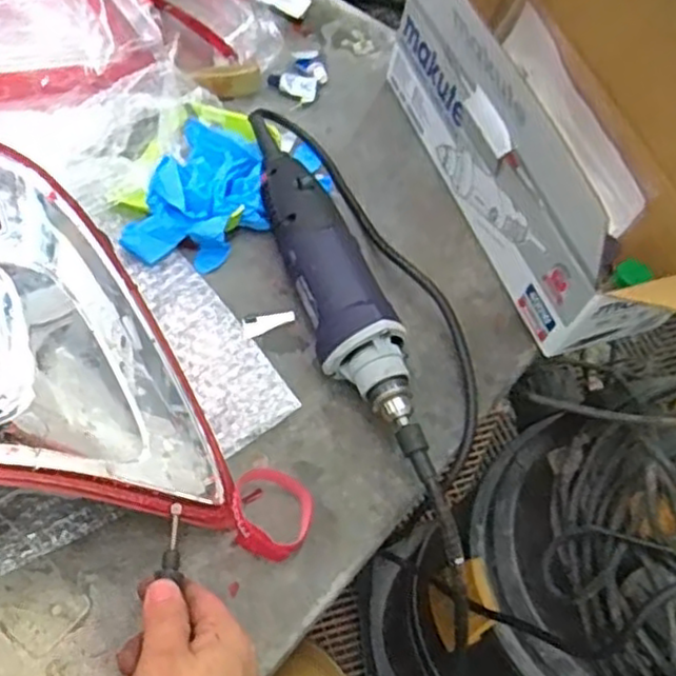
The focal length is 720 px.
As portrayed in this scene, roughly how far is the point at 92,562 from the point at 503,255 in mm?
394

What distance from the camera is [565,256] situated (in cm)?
54.6

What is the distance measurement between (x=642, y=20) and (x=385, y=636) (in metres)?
0.694

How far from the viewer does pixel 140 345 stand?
445 mm

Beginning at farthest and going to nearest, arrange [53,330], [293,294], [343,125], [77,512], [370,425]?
[343,125] > [293,294] > [370,425] > [77,512] > [53,330]

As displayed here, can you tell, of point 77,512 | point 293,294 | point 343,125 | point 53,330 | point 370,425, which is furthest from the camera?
point 343,125

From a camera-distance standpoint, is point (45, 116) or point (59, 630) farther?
point (45, 116)

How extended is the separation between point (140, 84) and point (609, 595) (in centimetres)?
53.9

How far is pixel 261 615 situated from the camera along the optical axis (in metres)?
0.442

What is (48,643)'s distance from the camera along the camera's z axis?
408mm

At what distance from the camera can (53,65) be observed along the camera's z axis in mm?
632

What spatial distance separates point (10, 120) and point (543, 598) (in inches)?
23.29

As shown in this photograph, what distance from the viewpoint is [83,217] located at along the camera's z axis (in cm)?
45.9

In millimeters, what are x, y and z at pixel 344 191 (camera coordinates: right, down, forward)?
(-1, -121, 659)

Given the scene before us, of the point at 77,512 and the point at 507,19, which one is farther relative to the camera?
the point at 507,19

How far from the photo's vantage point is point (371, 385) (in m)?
0.508

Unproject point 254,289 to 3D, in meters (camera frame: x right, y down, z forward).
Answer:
(-0.070, -0.036, 0.585)

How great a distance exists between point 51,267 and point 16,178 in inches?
2.47

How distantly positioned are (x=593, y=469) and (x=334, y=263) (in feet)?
0.805

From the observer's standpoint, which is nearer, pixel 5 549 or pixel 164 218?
pixel 5 549

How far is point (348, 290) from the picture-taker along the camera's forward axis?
53.0 cm

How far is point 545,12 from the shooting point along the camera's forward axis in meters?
0.683

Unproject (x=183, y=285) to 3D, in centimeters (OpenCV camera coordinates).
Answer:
(-12.3, -3.9, 56.4)
